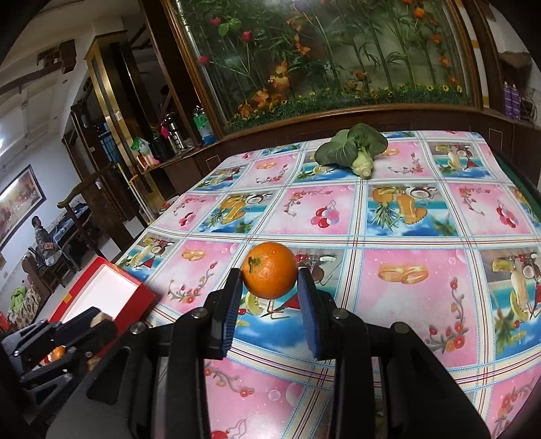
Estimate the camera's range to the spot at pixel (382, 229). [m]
0.225 m
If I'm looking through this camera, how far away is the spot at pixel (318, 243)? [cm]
24.4 cm
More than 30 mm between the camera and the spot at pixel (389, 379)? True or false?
true
